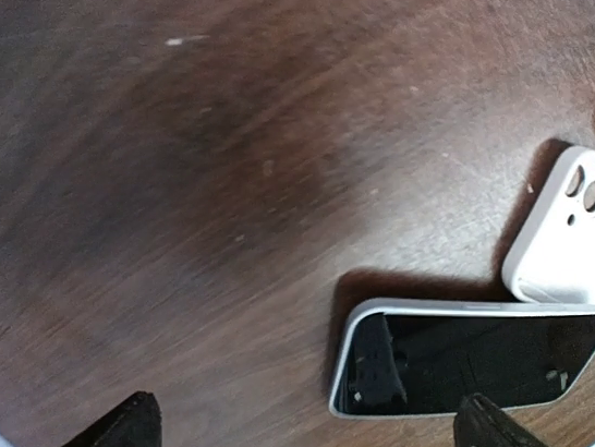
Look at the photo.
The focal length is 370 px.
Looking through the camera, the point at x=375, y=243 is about 140 mm away.
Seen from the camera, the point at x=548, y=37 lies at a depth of 115 mm.
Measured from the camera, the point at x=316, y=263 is 141 mm away.
